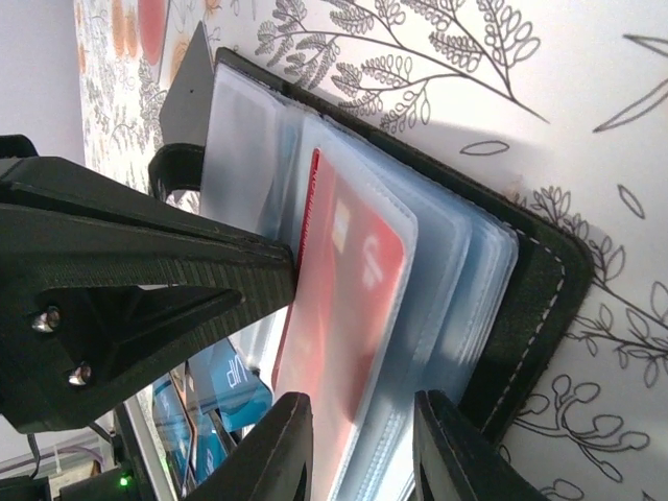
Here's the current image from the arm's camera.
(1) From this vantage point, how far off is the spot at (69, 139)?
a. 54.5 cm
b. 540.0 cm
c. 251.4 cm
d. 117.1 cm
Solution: a
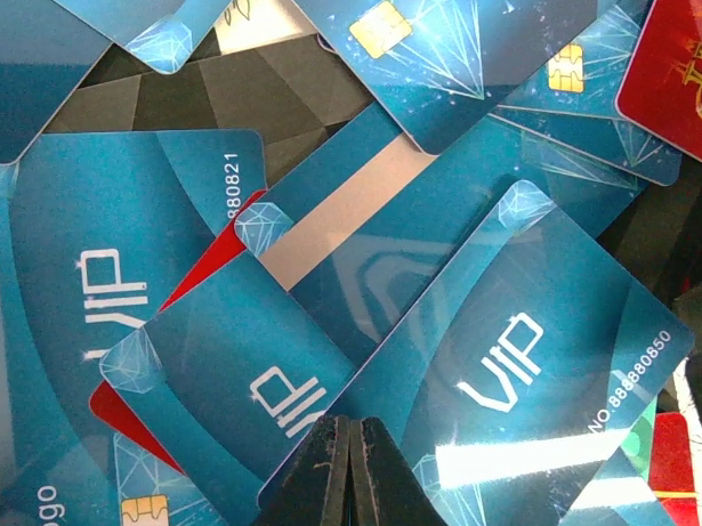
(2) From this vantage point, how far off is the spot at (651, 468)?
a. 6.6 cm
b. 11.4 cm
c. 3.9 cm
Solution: b
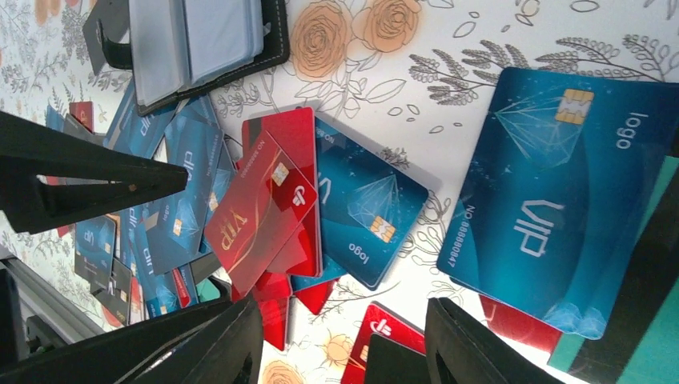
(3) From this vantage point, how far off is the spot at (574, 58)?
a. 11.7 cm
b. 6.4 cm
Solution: a
